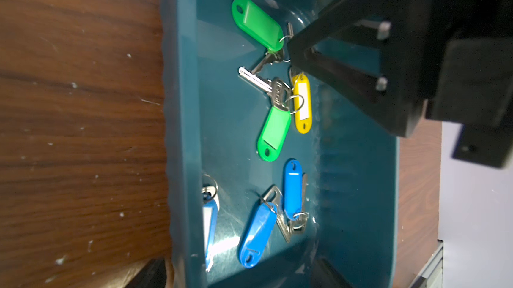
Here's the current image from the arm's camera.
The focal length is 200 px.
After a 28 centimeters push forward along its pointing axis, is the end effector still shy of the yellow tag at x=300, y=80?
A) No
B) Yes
A
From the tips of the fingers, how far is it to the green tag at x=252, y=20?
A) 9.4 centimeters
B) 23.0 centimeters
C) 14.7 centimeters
C
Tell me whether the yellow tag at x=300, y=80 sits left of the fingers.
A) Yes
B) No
B
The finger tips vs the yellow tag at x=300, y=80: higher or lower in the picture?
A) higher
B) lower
B
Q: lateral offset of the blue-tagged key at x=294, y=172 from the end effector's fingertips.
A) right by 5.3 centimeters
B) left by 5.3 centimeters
A
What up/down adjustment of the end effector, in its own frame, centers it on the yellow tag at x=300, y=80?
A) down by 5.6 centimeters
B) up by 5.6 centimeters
B
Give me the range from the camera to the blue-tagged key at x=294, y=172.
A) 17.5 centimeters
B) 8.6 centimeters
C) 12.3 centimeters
A
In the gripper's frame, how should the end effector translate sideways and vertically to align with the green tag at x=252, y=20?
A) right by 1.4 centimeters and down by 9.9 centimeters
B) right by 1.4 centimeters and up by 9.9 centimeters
B
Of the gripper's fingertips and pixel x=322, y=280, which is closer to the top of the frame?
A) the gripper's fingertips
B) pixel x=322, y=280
A
